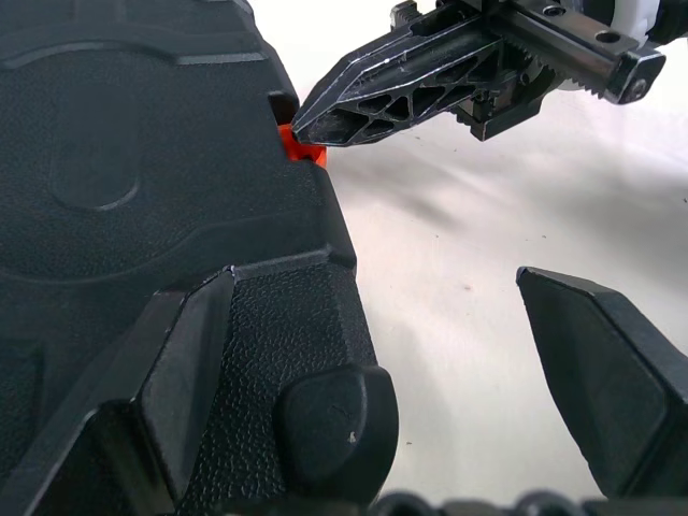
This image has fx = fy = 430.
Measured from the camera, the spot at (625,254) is 19.5 centimeters away.
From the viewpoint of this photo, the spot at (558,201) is 21.0 centimeters away.
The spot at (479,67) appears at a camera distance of 13.7 centimeters.
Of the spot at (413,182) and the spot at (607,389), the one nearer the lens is the spot at (607,389).
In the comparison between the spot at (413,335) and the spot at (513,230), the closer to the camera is the spot at (413,335).
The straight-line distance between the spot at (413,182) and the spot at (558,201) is 7.4 centimeters.
